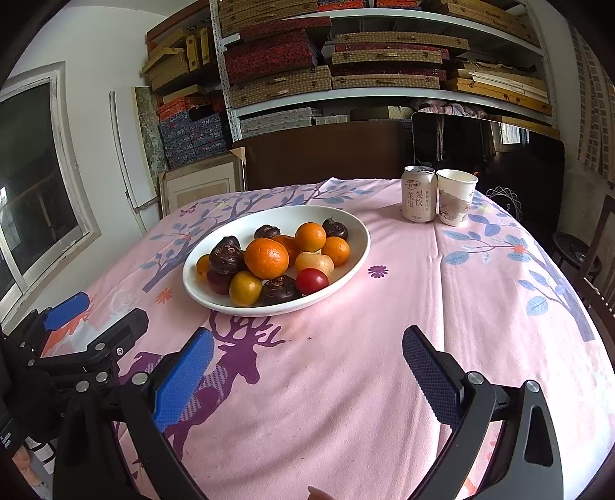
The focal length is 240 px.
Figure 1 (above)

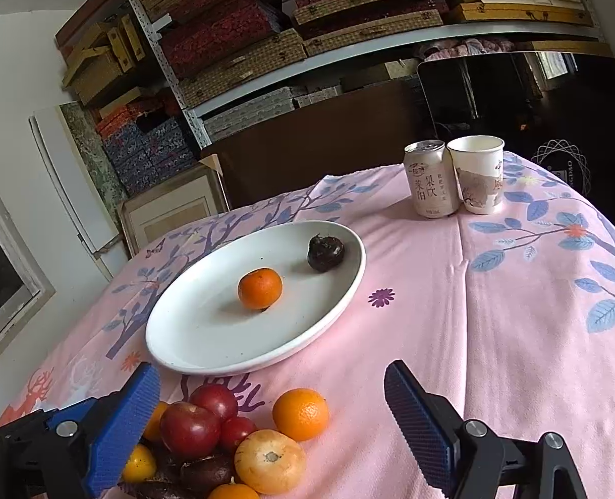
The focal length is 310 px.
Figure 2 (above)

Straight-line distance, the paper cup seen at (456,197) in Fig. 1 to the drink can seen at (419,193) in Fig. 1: 0.063 meters.
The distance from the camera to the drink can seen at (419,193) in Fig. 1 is 0.346 meters.
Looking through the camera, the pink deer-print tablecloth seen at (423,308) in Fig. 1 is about 0.224 meters away.
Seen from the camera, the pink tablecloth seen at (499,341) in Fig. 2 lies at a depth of 0.192 meters.
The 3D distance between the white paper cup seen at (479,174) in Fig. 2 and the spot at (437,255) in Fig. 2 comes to 0.113 meters.
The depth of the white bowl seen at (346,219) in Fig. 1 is 0.354 meters.
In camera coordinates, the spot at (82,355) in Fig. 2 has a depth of 0.368 meters.
